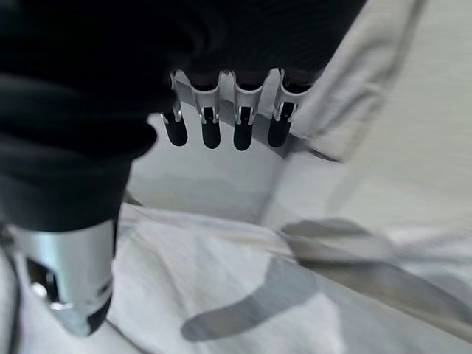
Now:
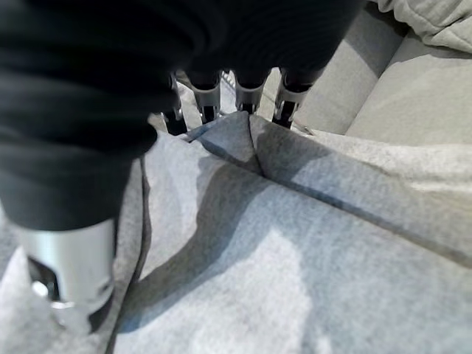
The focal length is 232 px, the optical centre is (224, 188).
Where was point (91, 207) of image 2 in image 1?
on the gripper
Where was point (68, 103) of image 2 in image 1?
on the gripper
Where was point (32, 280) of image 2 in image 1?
on the gripper
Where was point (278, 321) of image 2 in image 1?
out of view
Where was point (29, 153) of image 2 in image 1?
on the gripper
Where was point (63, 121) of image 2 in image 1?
on the gripper
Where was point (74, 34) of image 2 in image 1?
on the gripper
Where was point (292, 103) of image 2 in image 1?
on the gripper
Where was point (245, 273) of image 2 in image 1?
out of view
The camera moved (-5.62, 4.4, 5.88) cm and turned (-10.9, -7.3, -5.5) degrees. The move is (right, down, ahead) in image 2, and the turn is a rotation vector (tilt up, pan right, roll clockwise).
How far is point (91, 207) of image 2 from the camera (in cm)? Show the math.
In image 1: it moves with the camera, so can't triangulate
Depth ≈ 5.6 cm
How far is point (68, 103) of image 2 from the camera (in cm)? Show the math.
In image 1: it moves with the camera, so can't triangulate
Depth ≈ 4.5 cm
